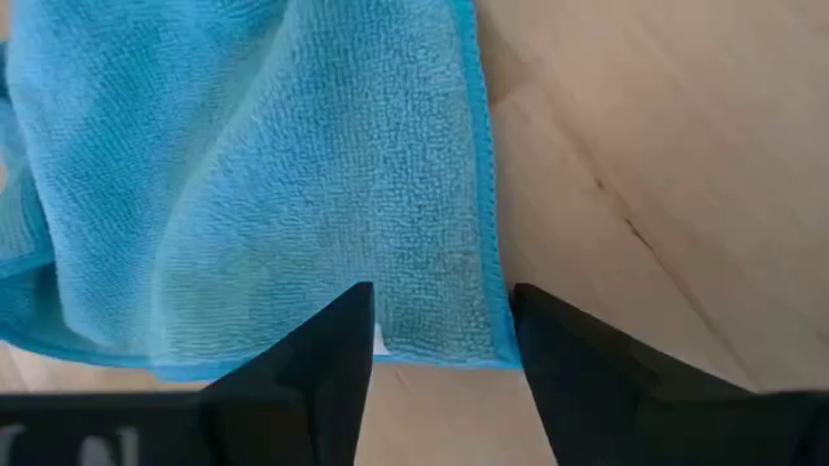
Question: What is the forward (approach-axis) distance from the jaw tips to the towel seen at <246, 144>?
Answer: Looks like 0.029 m.

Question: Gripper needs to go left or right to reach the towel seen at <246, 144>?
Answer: That's left.

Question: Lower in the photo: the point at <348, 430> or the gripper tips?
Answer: In the photo, the point at <348, 430> appears lower than the gripper tips.

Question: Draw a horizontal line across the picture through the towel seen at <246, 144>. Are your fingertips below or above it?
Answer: The fingertips appear below the towel seen at <246, 144> in the picture.

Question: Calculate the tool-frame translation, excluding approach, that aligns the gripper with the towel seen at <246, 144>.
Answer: Shift 0.061 m to the left and 0.037 m up.

